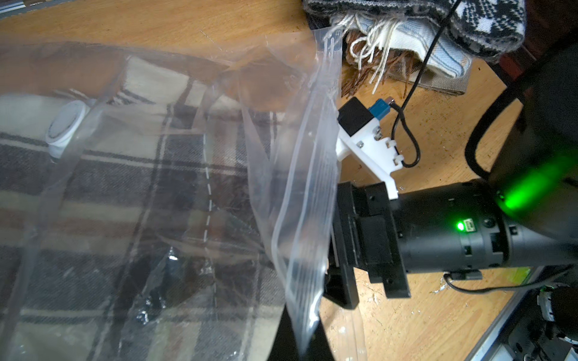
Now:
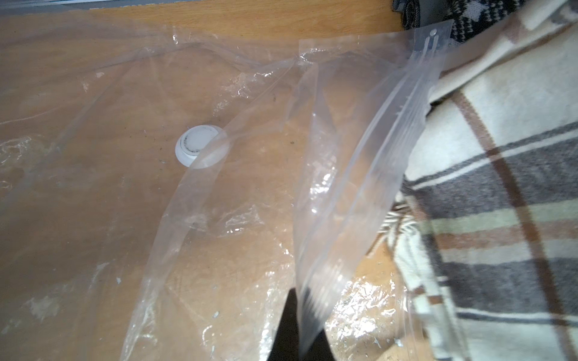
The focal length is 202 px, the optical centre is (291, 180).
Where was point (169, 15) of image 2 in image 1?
[53, 16]
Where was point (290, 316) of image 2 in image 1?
on the gripper
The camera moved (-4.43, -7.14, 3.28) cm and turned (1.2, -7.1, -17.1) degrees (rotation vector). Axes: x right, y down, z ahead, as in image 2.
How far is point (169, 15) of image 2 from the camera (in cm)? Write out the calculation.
Match in image 1: (53, 16)
Lens distortion: small, but non-square pixels can throw off triangulation
Estimated depth: about 30.3 cm
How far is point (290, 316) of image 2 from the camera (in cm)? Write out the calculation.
Match in image 1: it moves with the camera, so can't triangulate
Estimated depth: about 7.4 cm
